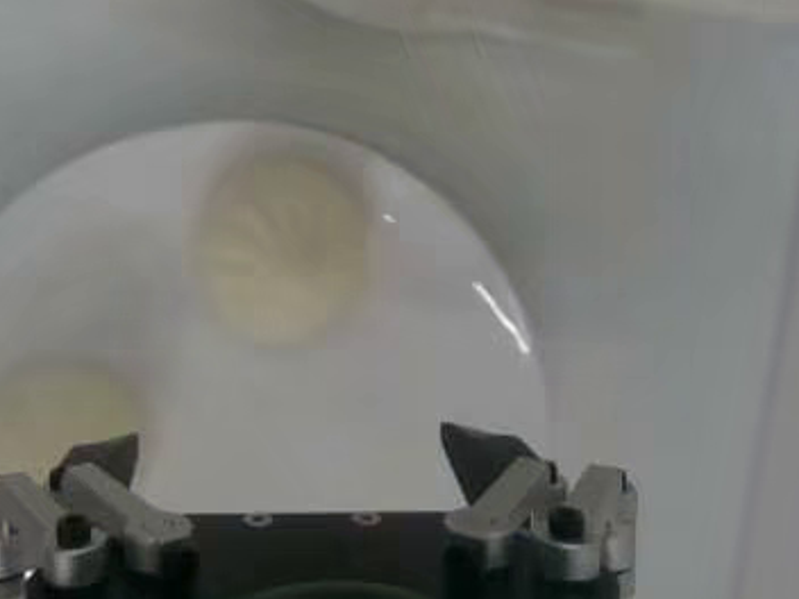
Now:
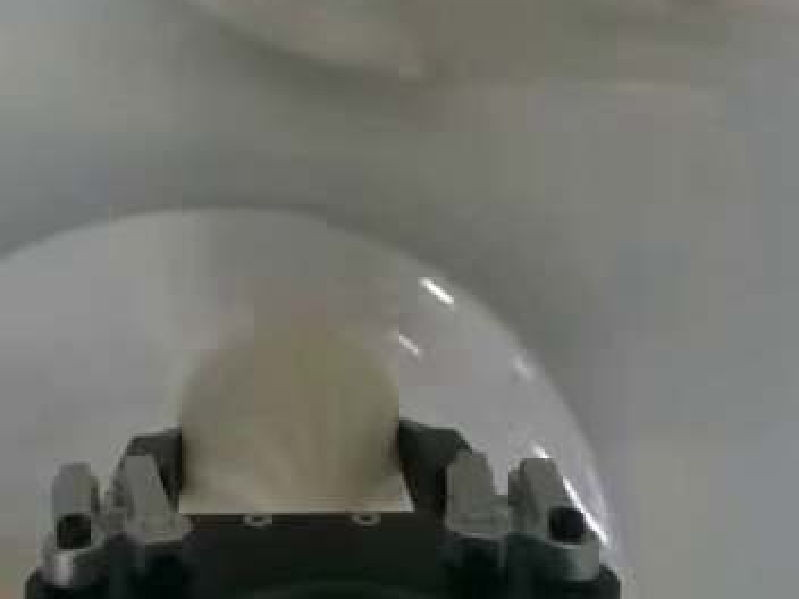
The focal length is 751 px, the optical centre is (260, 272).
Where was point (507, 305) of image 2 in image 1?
[473, 213]
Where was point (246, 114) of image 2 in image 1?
[280, 49]
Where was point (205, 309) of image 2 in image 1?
[245, 195]
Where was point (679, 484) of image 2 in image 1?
[599, 363]
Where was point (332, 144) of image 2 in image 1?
[345, 77]
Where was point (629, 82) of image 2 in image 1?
[581, 43]
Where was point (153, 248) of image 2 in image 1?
[211, 145]
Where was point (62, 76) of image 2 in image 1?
[141, 10]
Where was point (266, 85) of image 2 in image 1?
[297, 27]
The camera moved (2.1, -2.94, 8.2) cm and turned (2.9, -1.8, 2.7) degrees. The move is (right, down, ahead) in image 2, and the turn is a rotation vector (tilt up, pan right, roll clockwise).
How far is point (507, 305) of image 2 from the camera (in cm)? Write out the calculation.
In image 1: (473, 213)
Lens distortion: small
Corrected for the turn = (473, 213) rotated by (-2.9, 1.8, -2.7) degrees = (496, 240)
Disparity in y = 240 - 305 = -65 px
Pixels from centre = 240 - 272 = -32 px
Depth = (focal length * move down - pixels from centre * move ahead) / disparity = (751 * (-2.94) - (-32) * 8.2) / (-65) = (-2207.94 - (-262.4)) / (-65) = -1945.54 / (-65) = 29.9 cm
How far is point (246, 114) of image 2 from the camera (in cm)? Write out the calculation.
In image 1: (280, 49)
Lens distortion: small
Corrected for the turn = (280, 49) rotated by (-2.9, 1.8, -2.7) degrees = (294, 88)
Disparity in x = 294 - 246 = 48 px
Pixels from centre = 294 - 260 = 34 px
Depth = (focal length * move right - pixels from centre * move ahead) / disparity = (751 * 2.1 - 34 * 8.2) / 48 = (1577.1 - 278.8) / 48 = 1298.3 / 48 = 27.0 cm
